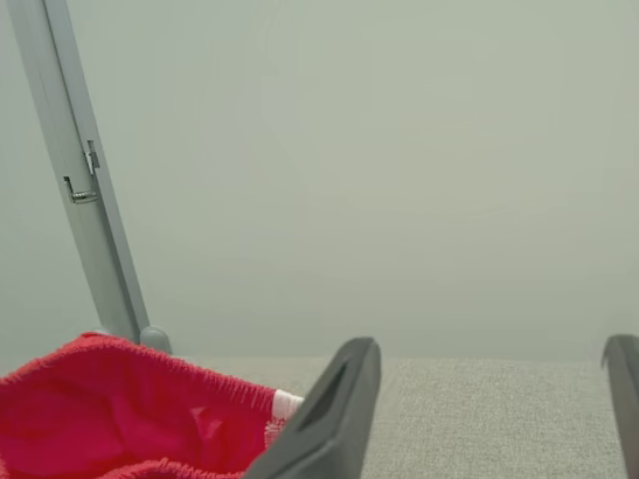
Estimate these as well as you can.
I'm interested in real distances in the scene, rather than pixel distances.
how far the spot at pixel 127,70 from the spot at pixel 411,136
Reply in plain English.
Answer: Just about 13.2 inches.
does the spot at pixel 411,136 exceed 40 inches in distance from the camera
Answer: No
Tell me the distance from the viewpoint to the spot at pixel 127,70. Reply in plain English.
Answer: 29.9 inches, roughly.
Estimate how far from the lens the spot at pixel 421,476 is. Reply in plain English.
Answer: Close to 11.5 inches.
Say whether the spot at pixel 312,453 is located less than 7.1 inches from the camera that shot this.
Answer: Yes
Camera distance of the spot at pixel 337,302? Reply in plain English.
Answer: The depth is 30.5 inches.
